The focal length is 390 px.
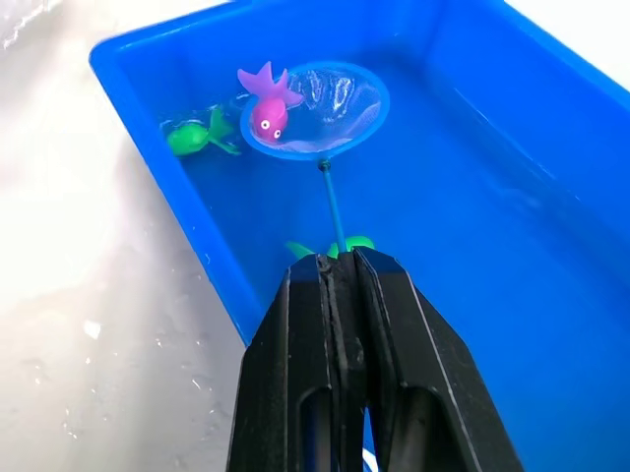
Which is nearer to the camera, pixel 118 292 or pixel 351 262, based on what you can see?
pixel 351 262

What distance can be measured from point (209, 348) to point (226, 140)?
0.116m

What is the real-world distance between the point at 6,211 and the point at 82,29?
0.596ft

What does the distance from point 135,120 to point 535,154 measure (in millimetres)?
206

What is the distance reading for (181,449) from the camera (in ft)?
0.551

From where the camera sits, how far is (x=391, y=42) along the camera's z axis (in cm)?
24.9

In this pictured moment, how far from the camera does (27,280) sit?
8.11 inches

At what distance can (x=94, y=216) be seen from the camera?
0.225 m

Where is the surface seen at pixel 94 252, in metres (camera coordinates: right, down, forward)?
(-0.124, 0.010, 0.214)

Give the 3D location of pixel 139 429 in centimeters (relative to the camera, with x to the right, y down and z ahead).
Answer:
(-7.9, 8.8, 17.2)

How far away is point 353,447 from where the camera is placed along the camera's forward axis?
0.208 ft

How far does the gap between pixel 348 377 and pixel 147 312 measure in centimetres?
16.6

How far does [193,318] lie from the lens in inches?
7.73

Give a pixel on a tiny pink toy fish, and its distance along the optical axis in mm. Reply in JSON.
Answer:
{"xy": [267, 111], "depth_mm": 190}

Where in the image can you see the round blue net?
(318, 111)

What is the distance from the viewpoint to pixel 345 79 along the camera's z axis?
0.617 feet

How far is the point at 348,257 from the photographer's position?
0.287ft

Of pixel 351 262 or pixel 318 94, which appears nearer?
pixel 351 262

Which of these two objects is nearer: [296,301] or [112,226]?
[296,301]
